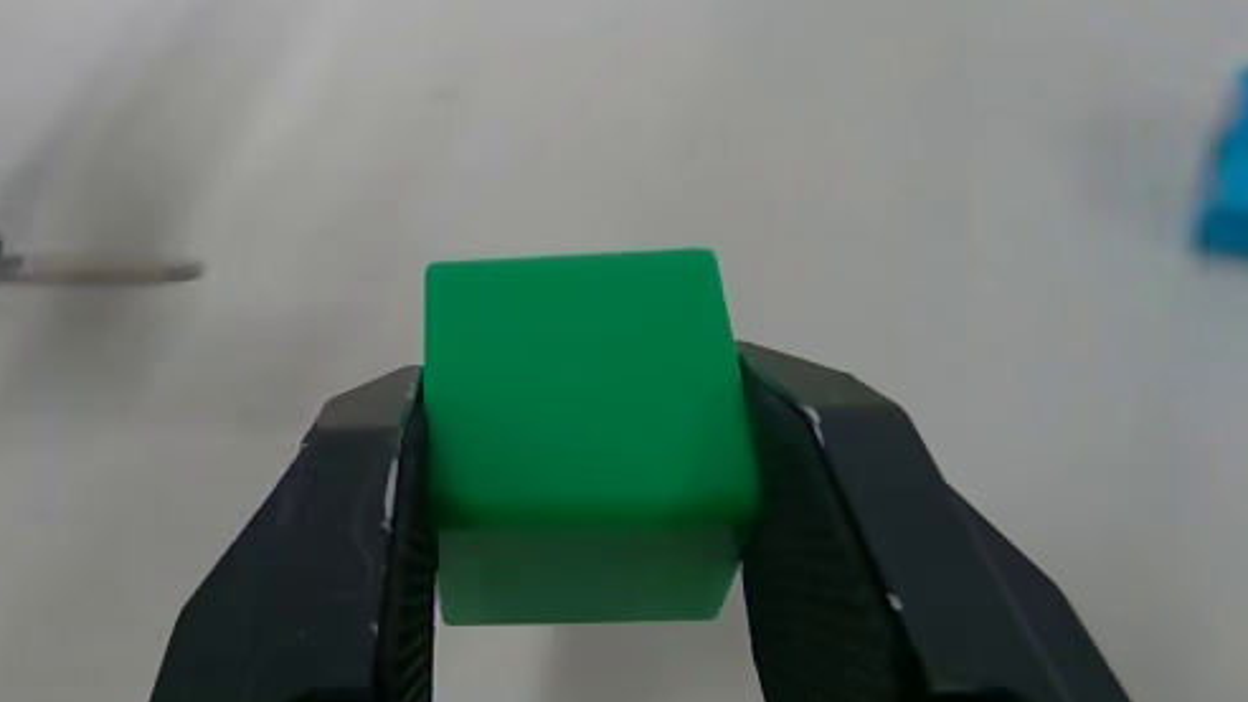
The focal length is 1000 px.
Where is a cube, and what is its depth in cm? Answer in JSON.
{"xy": [594, 487], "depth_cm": 8.0}
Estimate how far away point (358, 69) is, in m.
0.252
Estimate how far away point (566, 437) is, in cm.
8.3
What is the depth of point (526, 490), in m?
0.081
